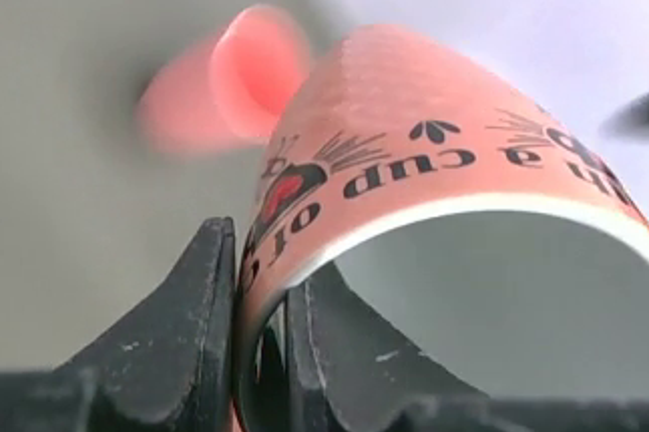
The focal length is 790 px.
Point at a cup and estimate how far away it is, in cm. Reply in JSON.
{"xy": [537, 298], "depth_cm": 14.7}
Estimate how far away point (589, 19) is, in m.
0.70
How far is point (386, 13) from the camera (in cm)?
79.8
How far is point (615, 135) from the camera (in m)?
0.75
